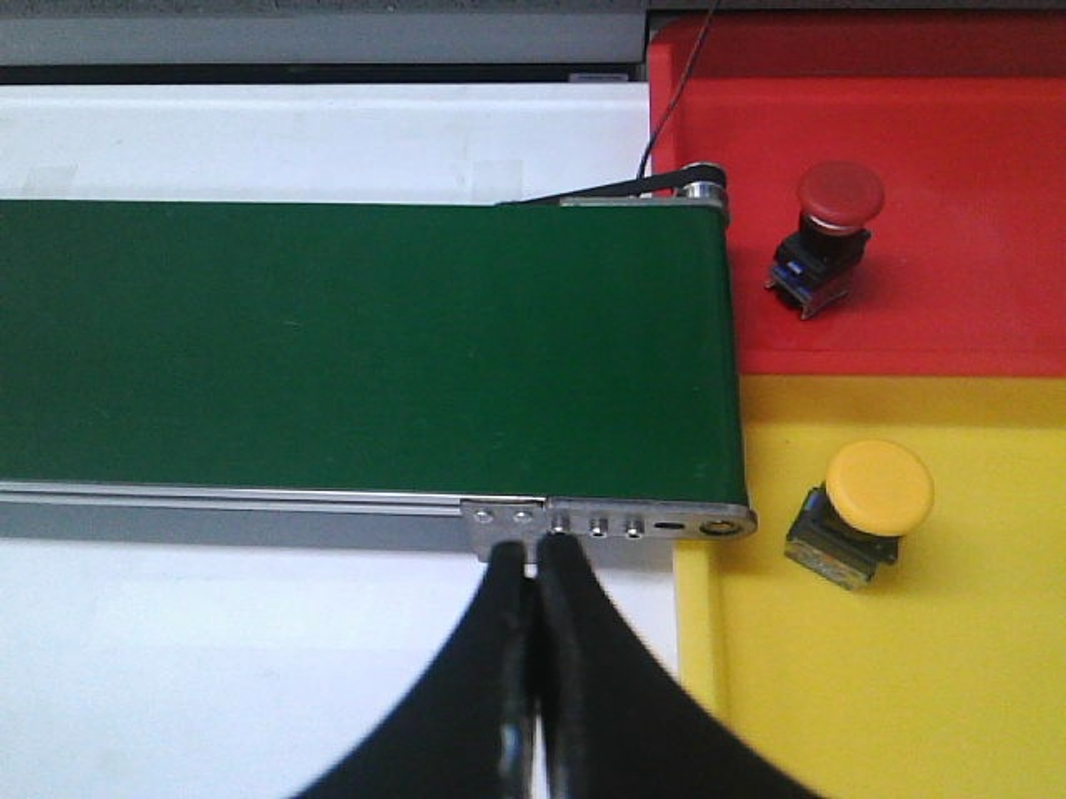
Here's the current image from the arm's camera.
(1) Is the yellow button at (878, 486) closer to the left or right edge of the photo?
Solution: Right.
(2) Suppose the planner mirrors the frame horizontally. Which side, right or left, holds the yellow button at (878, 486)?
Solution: Left.
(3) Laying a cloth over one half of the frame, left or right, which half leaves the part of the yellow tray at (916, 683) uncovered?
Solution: Left.
